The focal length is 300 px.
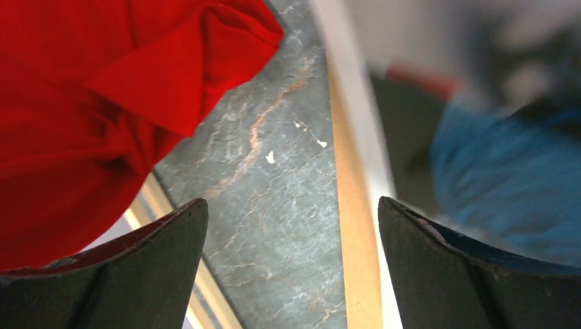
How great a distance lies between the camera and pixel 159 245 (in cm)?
9.5

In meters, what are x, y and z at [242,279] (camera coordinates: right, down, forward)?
(-0.057, 0.122, 0.315)

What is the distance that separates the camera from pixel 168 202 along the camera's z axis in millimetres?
307

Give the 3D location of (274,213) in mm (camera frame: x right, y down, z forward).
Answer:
(-19, 43, 268)

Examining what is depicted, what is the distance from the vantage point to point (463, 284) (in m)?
0.073

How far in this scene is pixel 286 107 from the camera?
228mm

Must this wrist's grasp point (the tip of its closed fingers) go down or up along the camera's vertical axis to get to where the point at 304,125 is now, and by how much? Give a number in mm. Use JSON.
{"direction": "up", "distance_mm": 49}

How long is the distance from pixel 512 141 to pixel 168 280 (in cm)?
20.2

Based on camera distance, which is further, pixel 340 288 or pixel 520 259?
pixel 340 288

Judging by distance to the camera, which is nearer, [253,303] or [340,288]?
[340,288]

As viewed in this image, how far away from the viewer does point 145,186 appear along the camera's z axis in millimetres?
291

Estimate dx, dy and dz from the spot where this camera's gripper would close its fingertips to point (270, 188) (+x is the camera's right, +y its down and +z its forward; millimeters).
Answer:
(-19, 2, 110)

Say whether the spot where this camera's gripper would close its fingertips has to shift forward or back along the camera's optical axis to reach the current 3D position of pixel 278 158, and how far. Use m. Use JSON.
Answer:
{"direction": "forward", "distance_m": 0.097}

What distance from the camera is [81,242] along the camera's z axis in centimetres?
16.8

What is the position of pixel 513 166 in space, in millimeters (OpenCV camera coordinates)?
(138, 0, 186)

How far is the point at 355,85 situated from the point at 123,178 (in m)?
0.182

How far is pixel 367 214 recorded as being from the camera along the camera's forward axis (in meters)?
0.235

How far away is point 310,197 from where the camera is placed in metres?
0.249

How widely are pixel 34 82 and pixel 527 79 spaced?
0.346m

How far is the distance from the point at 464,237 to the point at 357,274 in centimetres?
18.3

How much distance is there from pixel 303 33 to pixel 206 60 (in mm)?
72

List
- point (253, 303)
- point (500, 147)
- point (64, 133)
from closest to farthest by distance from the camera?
point (500, 147), point (64, 133), point (253, 303)

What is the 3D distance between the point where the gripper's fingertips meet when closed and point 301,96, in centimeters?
10.0

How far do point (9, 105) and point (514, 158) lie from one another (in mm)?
352

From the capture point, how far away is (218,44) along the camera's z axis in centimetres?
20.6

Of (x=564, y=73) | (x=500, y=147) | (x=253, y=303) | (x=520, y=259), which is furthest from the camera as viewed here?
(x=253, y=303)
